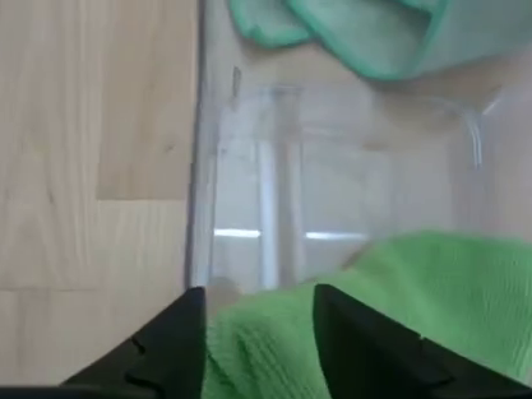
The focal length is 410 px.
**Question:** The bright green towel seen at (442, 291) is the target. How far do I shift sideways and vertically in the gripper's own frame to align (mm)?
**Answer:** right by 92, down by 36

